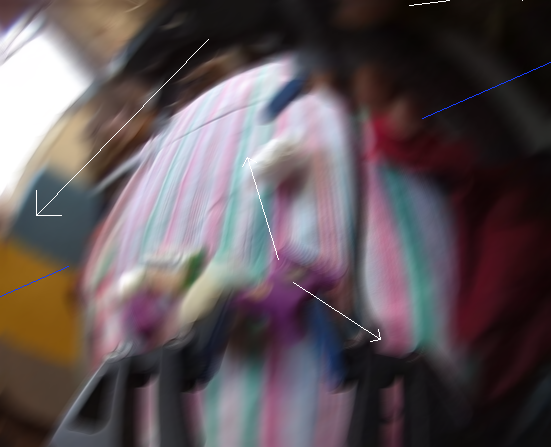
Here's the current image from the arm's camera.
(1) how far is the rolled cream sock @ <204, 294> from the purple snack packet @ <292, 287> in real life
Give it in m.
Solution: Somewhere around 0.071 m.
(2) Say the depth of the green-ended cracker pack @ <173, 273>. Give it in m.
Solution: Somewhere near 0.224 m.
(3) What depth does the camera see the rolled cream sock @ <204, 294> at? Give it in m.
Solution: The depth is 0.160 m.
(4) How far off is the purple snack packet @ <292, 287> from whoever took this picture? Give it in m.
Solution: The purple snack packet @ <292, 287> sits about 0.147 m away.
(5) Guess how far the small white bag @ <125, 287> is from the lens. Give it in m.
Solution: Somewhere near 0.233 m.
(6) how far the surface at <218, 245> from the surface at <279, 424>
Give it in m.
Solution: Looks like 0.193 m.
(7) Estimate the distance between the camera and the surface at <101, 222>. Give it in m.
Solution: The camera is 0.702 m from the surface at <101, 222>.
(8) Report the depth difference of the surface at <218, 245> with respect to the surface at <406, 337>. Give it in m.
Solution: Roughly 0.119 m farther from the camera.
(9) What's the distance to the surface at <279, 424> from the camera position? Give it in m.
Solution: 0.117 m.
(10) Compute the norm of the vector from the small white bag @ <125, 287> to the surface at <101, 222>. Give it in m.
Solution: I get 0.718 m.
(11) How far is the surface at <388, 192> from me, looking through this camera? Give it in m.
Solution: That's 0.177 m.
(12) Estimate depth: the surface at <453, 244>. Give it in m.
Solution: Estimated at 0.130 m.
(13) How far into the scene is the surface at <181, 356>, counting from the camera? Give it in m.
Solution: It's 0.062 m away.
